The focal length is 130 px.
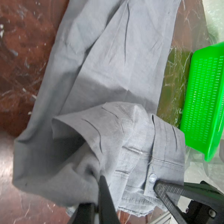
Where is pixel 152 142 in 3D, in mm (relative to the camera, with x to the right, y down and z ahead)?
(54, 38, 176)

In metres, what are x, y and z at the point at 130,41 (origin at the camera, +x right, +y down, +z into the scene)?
(0.026, -0.100, 0.195)

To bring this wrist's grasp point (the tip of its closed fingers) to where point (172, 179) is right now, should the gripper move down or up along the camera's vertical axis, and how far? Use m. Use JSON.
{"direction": "down", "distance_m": 0.038}

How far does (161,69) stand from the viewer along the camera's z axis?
28.4 centimetres

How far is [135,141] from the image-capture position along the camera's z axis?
0.536 feet

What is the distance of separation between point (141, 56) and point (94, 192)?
8.27 inches

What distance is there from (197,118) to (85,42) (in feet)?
1.437

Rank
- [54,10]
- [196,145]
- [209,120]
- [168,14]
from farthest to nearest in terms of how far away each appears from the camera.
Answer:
1. [196,145]
2. [209,120]
3. [168,14]
4. [54,10]

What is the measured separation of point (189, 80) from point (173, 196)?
391mm

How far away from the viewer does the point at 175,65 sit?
0.380 m

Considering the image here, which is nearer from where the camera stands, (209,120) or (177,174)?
(177,174)

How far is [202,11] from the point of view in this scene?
464 millimetres

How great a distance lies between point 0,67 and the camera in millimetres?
104

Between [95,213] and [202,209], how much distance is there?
179mm

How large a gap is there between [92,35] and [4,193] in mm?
193

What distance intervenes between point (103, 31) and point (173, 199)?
231mm

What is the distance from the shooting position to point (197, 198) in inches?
6.75

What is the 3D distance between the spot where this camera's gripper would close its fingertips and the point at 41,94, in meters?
0.101

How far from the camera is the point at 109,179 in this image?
123 mm

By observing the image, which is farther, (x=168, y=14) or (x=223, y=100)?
(x=223, y=100)

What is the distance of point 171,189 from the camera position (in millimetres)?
182

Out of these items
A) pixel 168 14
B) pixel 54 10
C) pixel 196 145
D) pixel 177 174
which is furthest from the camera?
pixel 196 145

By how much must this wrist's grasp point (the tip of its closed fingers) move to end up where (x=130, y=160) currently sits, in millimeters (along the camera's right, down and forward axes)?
(34, 7, 70)

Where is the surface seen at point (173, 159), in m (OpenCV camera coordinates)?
(0.086, 0.063, 0.189)

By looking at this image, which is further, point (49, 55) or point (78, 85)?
point (78, 85)

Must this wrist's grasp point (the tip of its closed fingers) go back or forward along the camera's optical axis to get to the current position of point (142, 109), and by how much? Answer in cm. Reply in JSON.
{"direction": "forward", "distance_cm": 7.0}

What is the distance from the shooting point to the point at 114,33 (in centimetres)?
17.0
